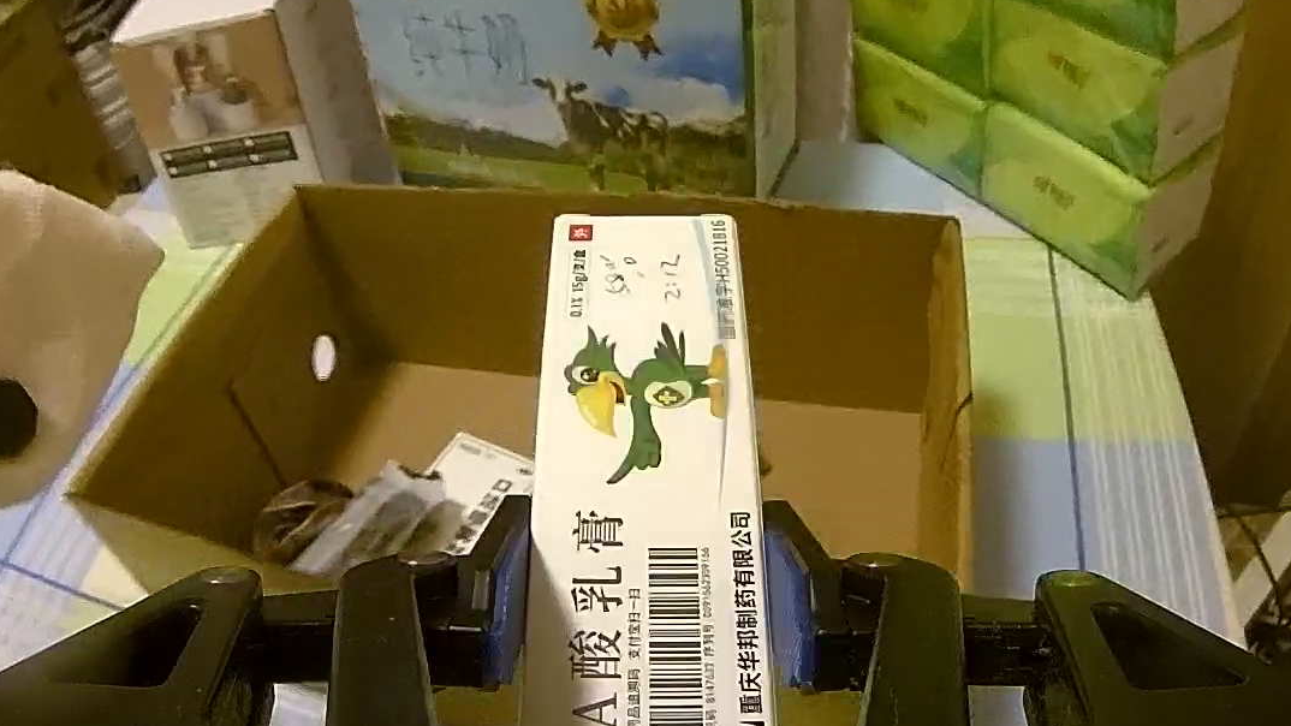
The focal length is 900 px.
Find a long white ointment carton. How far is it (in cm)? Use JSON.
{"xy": [649, 485], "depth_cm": 13.2}
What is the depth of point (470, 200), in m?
0.419
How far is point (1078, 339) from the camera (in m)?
0.476
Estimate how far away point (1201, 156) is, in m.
0.460
